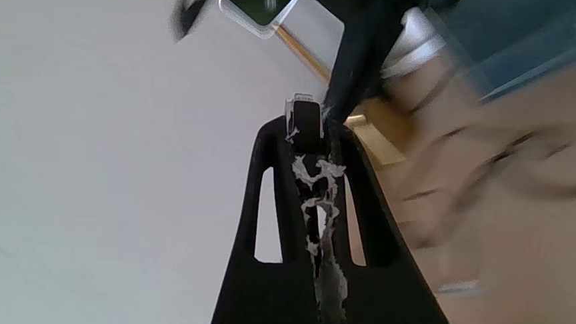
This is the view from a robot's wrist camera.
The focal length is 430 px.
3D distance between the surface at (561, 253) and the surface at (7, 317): 19.7 in.
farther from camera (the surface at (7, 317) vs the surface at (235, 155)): The surface at (235, 155).
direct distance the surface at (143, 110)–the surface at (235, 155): 5.2 in.
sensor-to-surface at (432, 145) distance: 24.8 in.
